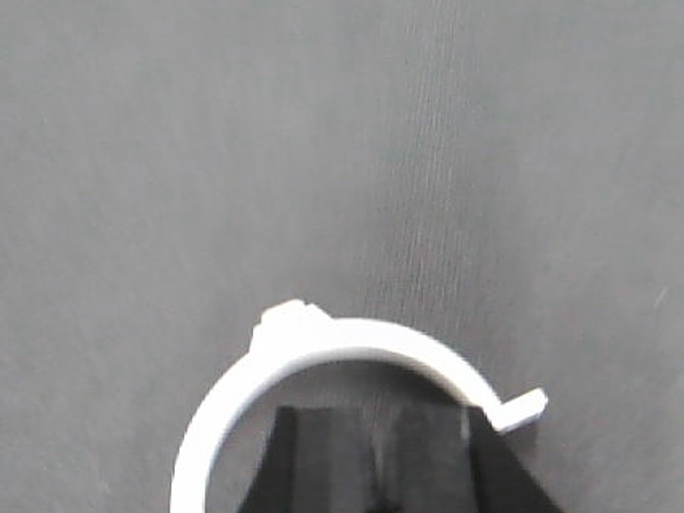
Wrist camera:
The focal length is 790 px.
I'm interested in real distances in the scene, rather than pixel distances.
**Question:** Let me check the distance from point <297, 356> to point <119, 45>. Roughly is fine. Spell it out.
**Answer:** Eighteen centimetres

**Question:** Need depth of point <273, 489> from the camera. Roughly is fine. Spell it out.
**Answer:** Nine centimetres

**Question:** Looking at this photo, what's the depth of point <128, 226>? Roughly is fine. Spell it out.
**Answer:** Thirty-four centimetres

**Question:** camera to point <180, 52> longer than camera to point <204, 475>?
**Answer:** Yes

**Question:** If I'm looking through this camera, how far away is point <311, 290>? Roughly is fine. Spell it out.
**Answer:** Thirty-two centimetres

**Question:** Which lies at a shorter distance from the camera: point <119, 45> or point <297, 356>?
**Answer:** Point <297, 356>

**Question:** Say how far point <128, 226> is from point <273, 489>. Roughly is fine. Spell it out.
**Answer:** Twenty-six centimetres

